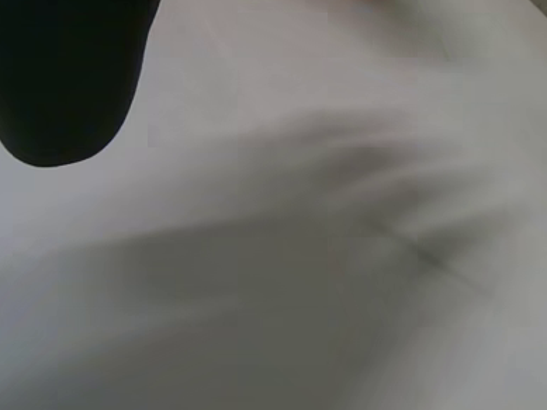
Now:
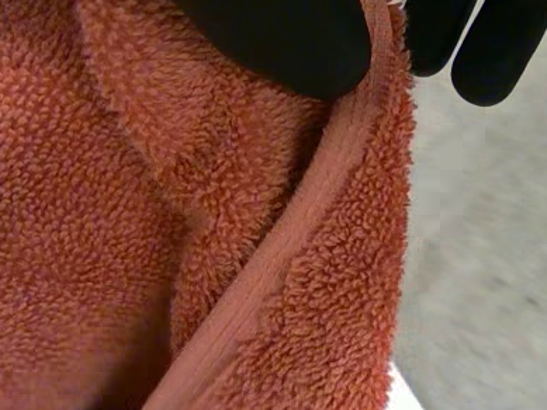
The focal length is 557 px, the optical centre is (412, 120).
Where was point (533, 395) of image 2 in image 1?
out of view
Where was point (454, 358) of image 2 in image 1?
out of view
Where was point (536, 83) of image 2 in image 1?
out of view
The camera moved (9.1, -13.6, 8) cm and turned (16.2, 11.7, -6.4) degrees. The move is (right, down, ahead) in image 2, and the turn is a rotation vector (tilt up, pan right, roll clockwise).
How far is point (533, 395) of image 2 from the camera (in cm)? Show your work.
Match in image 1: out of view, so can't triangulate
Estimated depth ≈ 55.7 cm
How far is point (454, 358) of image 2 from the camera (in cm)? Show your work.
Match in image 1: out of view, so can't triangulate
Estimated depth ≈ 59.9 cm
